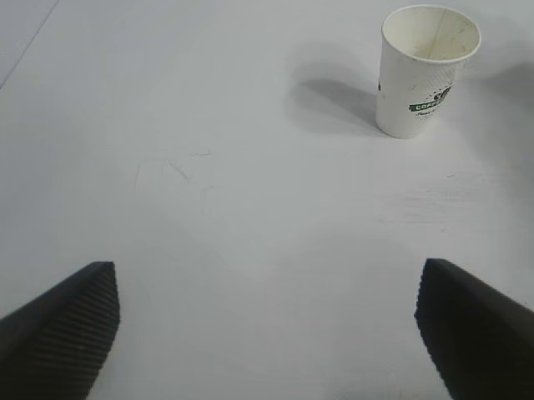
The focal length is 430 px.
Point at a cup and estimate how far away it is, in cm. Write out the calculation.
Pixel: (429, 41)
Edges: (382, 45), (450, 90)
Span in the image = √((450 - 382)² + (90 - 45)²) = 82 px
Real span ≈ 7.3 cm
Depth = focal length × real span / span in the image = 430 × 7.3 / 82 = 38.3 cm
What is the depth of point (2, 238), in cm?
38.3
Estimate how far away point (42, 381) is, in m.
0.085
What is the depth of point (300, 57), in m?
0.512
